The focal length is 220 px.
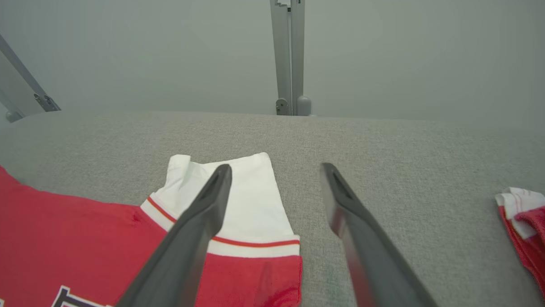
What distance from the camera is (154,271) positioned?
5.8cm

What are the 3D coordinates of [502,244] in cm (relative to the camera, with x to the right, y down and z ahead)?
(19.5, 7.7, 18.2)

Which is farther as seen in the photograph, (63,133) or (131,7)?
(131,7)

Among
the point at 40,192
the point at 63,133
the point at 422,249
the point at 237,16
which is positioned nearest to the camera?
the point at 422,249

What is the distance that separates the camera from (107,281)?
175 millimetres

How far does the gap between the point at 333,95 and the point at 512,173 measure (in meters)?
0.395

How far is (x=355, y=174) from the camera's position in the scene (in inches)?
9.52

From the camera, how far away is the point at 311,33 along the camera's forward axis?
492 mm

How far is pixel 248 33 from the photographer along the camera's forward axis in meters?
0.513

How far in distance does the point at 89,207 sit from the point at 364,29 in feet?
1.801

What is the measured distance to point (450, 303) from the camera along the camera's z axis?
15.6 centimetres

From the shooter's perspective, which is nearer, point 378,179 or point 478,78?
point 378,179

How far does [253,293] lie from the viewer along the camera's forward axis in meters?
0.165

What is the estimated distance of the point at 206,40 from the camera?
21.25 inches

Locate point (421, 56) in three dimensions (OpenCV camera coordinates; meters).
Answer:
(0.307, -0.201, 0.454)

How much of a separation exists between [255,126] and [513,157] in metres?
0.315

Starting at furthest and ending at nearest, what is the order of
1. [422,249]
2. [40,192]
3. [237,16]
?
1. [237,16]
2. [40,192]
3. [422,249]

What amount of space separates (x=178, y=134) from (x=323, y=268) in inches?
10.12

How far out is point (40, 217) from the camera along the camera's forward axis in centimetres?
22.3

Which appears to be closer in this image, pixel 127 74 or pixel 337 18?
pixel 337 18

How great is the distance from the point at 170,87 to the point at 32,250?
0.553m

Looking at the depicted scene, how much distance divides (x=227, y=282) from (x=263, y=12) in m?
0.512

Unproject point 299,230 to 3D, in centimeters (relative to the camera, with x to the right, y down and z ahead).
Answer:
(2.4, 6.9, 20.0)
